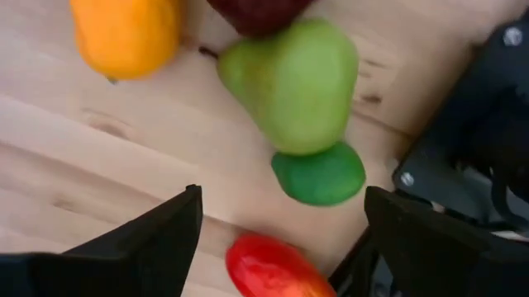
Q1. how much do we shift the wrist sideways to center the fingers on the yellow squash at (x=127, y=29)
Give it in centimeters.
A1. 8.0 centimeters to the left

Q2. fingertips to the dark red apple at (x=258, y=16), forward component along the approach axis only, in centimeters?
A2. 5.1 centimeters

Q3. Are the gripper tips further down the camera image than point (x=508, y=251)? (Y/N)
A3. N

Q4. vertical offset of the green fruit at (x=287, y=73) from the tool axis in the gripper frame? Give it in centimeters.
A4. 4.5 centimeters up

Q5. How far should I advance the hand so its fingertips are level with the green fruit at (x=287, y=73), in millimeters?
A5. 40 millimeters

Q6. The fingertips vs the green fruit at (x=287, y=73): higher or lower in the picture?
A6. lower

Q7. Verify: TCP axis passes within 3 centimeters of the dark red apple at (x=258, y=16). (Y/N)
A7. N

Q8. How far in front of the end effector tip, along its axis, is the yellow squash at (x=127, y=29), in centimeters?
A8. 5.5 centimeters

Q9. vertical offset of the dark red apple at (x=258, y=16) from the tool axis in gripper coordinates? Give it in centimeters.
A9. 7.1 centimeters up

